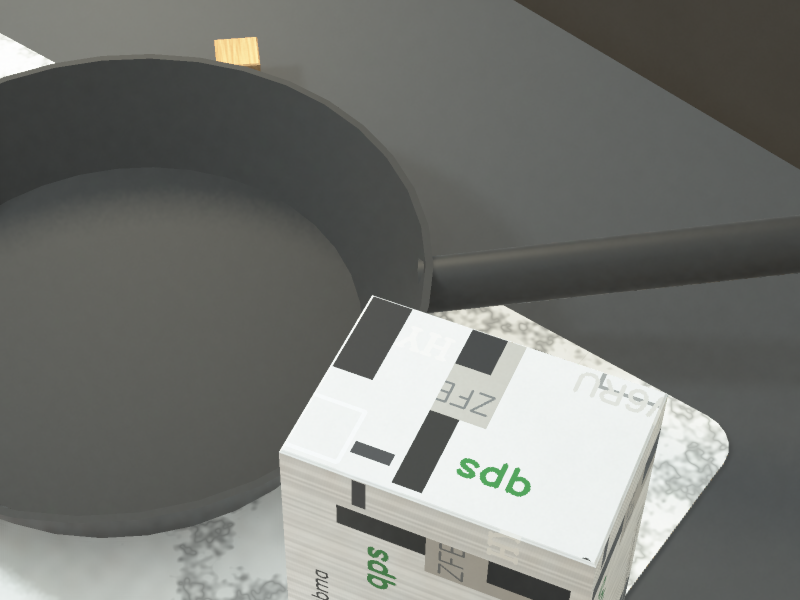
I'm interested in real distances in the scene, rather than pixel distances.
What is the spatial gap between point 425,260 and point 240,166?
122 mm

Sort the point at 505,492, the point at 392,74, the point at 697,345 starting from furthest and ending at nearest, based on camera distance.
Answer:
1. the point at 392,74
2. the point at 697,345
3. the point at 505,492

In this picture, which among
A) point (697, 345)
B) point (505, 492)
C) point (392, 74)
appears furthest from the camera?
point (392, 74)

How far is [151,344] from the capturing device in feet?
2.215

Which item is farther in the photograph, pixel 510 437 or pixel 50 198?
pixel 50 198

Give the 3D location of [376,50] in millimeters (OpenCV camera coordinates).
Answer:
(-11, -117, 803)

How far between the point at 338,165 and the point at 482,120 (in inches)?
3.67

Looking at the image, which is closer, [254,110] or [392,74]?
[254,110]

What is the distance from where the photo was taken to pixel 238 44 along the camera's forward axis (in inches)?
30.50

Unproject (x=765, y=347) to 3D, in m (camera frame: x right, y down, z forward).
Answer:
(0.147, 0.019, 0.686)

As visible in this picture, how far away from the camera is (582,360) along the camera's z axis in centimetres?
67.8

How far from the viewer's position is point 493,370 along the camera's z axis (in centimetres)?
47.0

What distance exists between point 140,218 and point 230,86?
2.67 inches

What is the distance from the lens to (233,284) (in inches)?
27.44

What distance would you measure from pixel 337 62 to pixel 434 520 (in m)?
0.393

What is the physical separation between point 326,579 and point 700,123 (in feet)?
1.188

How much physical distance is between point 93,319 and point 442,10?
0.249 m

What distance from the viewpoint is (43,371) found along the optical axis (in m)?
0.665

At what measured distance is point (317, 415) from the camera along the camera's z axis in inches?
18.07

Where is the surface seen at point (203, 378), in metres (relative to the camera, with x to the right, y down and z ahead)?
(-0.077, 0.031, 0.664)

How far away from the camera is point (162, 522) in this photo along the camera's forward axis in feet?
1.944

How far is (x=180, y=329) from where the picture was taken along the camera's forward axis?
68.1 centimetres
